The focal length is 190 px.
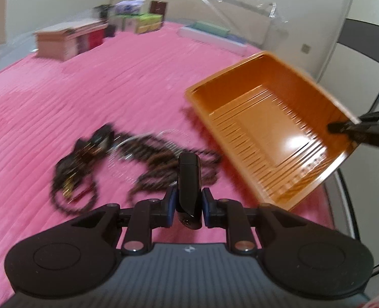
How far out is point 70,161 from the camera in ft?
0.64

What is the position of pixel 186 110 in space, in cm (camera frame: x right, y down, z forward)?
(-0.6, -8.1, 35.2)

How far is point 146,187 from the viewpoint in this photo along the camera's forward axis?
8.63 inches

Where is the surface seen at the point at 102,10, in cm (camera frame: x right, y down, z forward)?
(-35.9, -58.4, 54.8)

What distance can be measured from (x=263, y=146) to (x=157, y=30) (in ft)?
2.94

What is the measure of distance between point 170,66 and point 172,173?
379 mm

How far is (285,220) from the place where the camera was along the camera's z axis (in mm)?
78

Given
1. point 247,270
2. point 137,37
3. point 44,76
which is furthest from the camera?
point 137,37

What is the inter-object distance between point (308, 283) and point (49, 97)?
43.3 centimetres

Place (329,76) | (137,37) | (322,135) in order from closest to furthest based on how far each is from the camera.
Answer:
(322,135)
(137,37)
(329,76)

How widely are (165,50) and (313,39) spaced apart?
1.60m

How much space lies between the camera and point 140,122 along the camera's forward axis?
298 mm

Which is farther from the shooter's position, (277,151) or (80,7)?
(80,7)

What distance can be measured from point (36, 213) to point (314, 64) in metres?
2.13

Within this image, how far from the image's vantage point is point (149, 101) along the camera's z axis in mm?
347

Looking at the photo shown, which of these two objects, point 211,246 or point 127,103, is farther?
point 127,103

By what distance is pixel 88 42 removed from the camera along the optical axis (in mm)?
487

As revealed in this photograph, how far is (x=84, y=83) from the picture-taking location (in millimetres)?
346

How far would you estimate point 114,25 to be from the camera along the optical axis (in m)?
0.64

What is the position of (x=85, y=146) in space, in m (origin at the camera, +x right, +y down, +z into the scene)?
(-0.125, -0.007, 0.203)

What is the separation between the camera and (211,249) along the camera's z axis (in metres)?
0.06

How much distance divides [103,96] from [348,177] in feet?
4.42

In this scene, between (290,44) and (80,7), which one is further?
(290,44)
